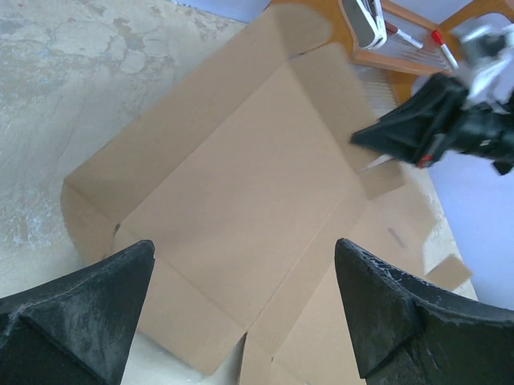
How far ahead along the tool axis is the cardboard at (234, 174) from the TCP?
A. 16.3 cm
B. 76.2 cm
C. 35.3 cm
A. 16.3 cm
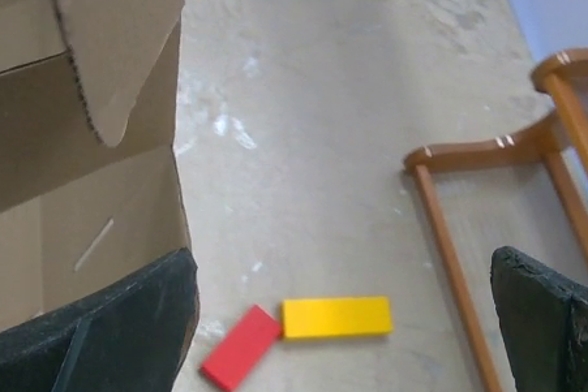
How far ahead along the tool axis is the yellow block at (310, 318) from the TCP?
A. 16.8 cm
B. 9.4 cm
B. 9.4 cm
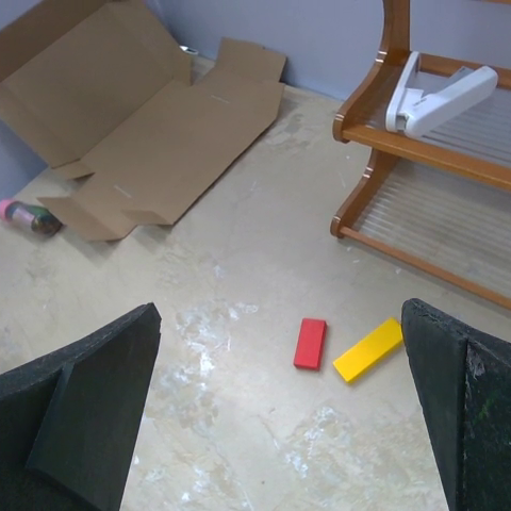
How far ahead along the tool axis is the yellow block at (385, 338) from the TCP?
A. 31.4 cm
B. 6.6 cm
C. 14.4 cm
C. 14.4 cm
